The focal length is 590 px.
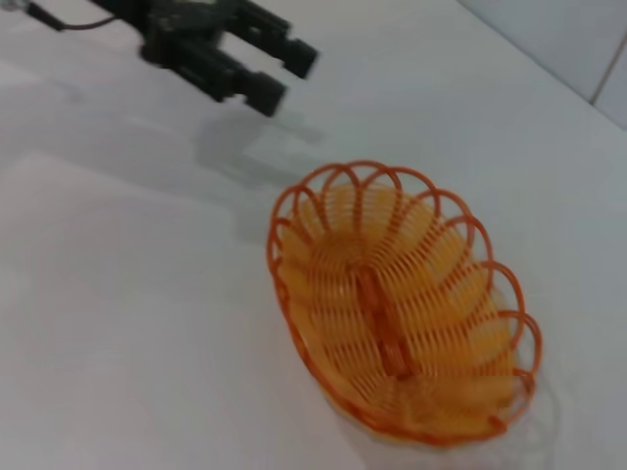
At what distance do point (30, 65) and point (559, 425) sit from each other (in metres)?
0.46

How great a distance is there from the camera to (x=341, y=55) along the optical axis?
1.686 feet

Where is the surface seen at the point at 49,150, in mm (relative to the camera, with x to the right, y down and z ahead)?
(-187, -59, 414)

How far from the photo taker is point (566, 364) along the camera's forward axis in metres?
0.32

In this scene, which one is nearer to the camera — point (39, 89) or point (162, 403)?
point (162, 403)

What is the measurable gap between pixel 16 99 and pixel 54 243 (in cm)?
15.7

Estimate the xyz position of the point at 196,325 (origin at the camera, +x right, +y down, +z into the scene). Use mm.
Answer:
(-67, 49, 325)

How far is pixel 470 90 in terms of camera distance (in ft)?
1.60

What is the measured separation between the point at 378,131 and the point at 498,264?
144mm

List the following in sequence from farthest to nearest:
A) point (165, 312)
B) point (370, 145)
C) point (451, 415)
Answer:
point (370, 145)
point (165, 312)
point (451, 415)

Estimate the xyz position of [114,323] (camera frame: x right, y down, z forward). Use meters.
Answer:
(-0.112, 0.048, 0.324)

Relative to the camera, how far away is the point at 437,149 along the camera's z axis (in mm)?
436

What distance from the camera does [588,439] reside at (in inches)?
11.55

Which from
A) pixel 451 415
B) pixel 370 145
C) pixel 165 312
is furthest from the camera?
pixel 370 145

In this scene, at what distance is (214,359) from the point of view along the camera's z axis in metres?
0.31

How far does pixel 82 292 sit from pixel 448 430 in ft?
0.69

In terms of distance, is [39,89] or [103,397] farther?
[39,89]

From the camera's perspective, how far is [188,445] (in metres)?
0.28

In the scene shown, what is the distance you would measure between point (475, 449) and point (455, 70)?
331 millimetres

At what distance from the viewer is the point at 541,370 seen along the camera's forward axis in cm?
31.8

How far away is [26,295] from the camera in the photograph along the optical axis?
0.33 m

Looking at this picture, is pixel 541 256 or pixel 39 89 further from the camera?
pixel 39 89

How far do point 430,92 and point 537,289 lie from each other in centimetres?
20.0
